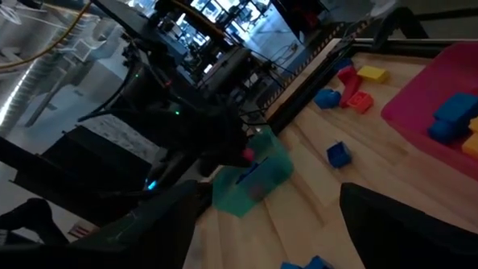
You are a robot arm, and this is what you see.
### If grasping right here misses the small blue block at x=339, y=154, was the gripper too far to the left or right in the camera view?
Left

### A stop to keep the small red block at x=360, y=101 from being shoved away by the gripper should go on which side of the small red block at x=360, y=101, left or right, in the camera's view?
Right

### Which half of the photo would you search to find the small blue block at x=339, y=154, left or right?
Right

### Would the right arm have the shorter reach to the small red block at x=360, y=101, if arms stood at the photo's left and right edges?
Yes

